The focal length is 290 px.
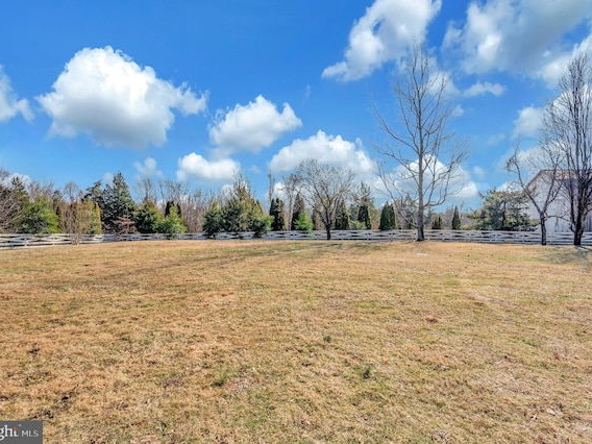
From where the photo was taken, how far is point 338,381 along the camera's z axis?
3041mm

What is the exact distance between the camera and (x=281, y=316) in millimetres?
4835

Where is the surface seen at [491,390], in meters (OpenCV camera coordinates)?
(1.99, 1.71, 2.87)

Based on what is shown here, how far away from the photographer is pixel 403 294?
19.7ft

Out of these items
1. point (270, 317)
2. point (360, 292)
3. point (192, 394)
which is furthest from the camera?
point (360, 292)

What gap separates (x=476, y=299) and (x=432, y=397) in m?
3.69

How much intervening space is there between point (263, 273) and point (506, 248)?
1304 cm

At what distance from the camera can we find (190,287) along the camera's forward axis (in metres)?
6.79

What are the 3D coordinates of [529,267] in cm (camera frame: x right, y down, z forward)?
(770, 150, 925)

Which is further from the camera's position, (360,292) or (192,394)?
(360,292)

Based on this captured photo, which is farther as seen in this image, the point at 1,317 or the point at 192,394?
the point at 1,317

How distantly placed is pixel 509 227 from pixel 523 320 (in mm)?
23572

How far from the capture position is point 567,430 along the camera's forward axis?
7.64 ft

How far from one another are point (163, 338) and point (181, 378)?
118cm

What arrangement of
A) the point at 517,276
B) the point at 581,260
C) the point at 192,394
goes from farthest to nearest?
the point at 581,260 → the point at 517,276 → the point at 192,394

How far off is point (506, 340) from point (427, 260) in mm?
7006

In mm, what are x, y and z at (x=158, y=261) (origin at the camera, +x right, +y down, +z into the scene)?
(-5077, 1463, 10850)

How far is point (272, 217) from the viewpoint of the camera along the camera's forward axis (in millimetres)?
28394

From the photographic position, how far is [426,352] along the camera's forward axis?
361 centimetres

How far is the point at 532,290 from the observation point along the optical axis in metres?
6.36

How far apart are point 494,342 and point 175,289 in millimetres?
6133

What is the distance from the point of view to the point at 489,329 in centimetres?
429

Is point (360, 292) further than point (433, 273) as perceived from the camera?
No
